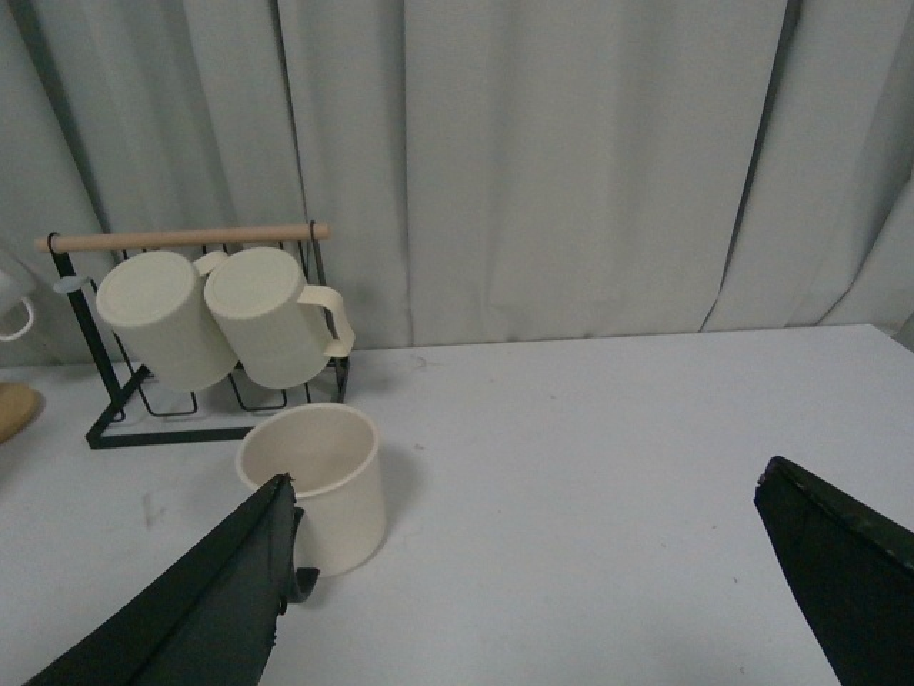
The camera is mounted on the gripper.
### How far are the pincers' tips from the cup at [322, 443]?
35.6 cm.

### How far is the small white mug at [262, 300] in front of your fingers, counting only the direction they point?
30.7 cm.

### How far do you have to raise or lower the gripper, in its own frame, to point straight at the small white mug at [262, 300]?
Down: 11.0 cm.

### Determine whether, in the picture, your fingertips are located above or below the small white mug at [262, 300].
Below.

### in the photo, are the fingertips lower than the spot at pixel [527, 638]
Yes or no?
No.

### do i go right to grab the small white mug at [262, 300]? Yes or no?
No.

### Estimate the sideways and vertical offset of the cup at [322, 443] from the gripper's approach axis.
Left: 11.3 cm, then down: 21.0 cm.

